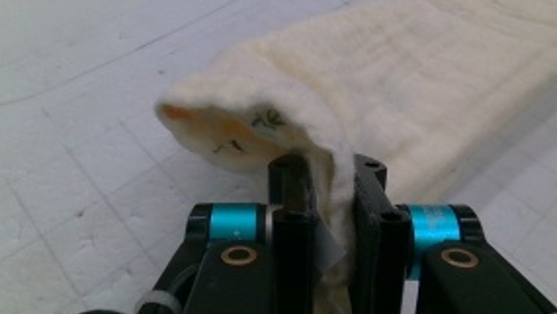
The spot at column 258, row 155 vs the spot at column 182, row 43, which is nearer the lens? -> the spot at column 258, row 155
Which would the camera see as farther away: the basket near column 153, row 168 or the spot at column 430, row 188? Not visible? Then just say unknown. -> unknown
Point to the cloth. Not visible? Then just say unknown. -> column 413, row 73
